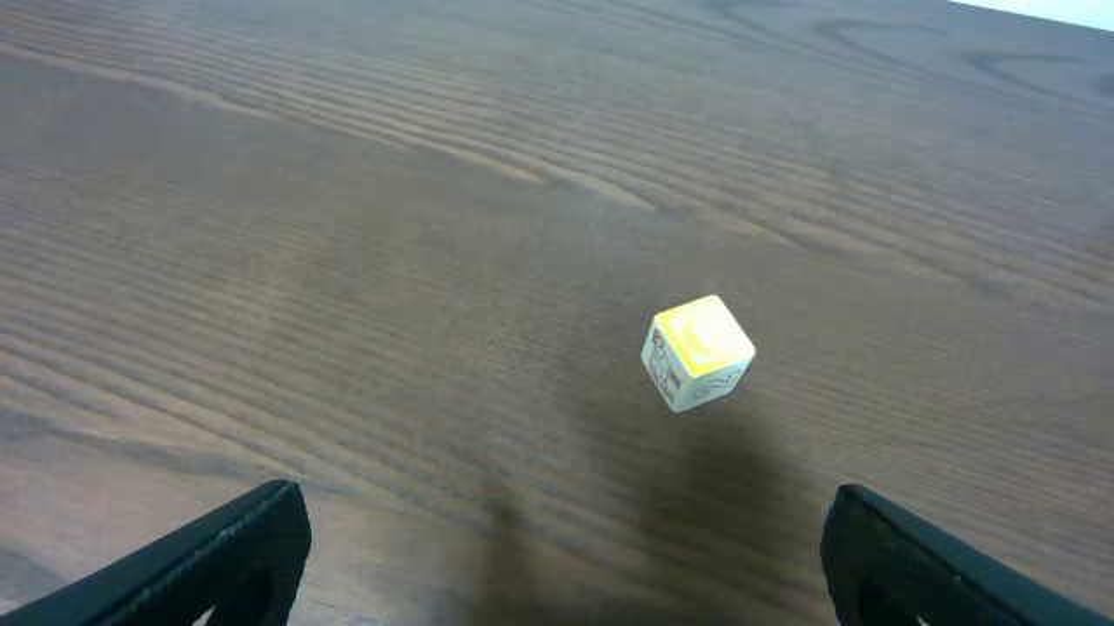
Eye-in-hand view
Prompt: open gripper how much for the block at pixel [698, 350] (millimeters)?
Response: ~40 millimeters.

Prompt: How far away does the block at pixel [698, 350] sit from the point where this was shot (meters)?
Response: ~0.208 meters.

